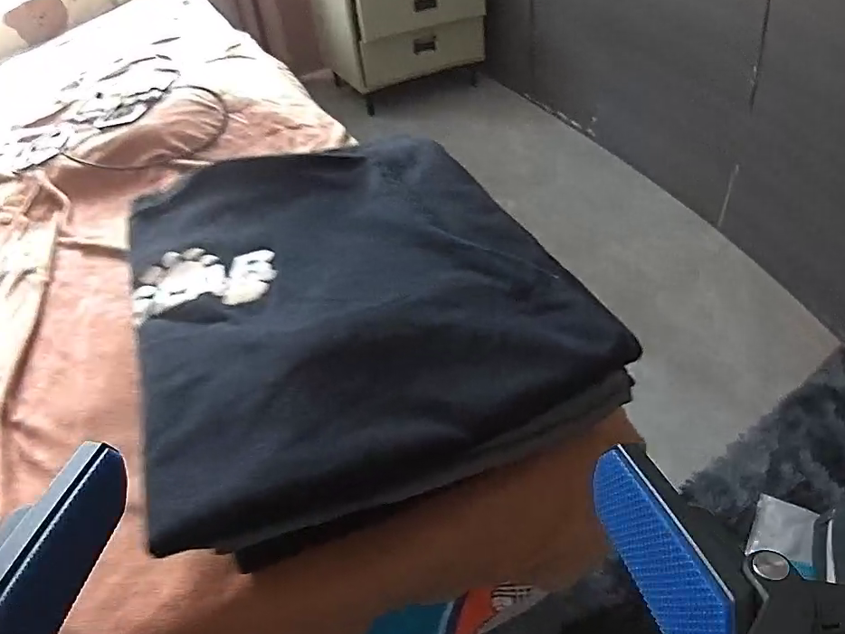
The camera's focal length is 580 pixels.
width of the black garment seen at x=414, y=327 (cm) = 28.8
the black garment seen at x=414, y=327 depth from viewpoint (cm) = 35.1
